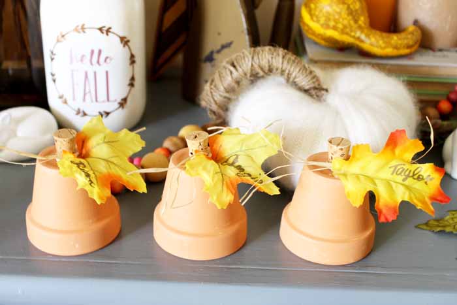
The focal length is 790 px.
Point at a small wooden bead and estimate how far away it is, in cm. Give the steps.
Pixel: (155, 164)
Edge pixels: (152, 152), (158, 181)
Size in the image = sqrt((158 - 152)^2 + (181 - 152)^2) = 30 px
Real size ≈ 2.6 cm
Distance from the camera = focal length * real size / size in the image = 790 * 2.6 / 30 = 68.5 cm
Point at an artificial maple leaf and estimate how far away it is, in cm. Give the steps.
Pixel: (390, 177)
Edge pixels: (331, 166), (449, 198)
Size in the image = sqrt((449 - 331)^2 + (198 - 166)^2) = 122 px
Real size ≈ 8.4 cm
Distance from the camera = focal length * real size / size in the image = 790 * 8.4 / 122 = 54.4 cm
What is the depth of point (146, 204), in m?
0.653
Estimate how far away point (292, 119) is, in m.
0.643
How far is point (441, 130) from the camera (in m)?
0.749
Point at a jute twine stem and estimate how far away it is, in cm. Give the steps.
Pixel: (253, 72)
Edge pixels: (204, 88), (311, 68)
Size in the image = sqrt((311 - 204)^2 + (88 - 68)^2) = 109 px
Real size ≈ 9.2 cm
Distance from the camera = focal length * real size / size in the image = 790 * 9.2 / 109 = 66.7 cm
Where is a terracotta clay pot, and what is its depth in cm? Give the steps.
Pixel: (325, 220)
Edge pixels: (300, 177), (351, 262)
Size in the image = sqrt((351 - 300)^2 + (262 - 177)^2) = 99 px
Real size ≈ 7.3 cm
Distance from the camera = focal length * real size / size in the image = 790 * 7.3 / 99 = 58.3 cm
